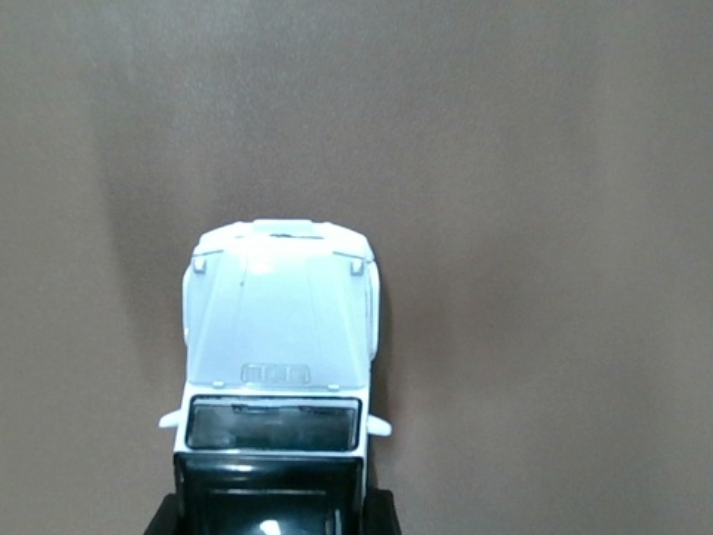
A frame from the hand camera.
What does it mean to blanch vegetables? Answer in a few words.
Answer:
Boil briefly, then chill in ice water.
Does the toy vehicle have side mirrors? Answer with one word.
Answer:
Yes
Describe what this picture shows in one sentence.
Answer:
A white toy vehicle with a black roof is seen from above on a plain brownish-grey surface, with dark gripper tips at the bottom edge.
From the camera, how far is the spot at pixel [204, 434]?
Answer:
About 0.125 m.
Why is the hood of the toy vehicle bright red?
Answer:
The hood of the toy vehicle is actually white, not red.
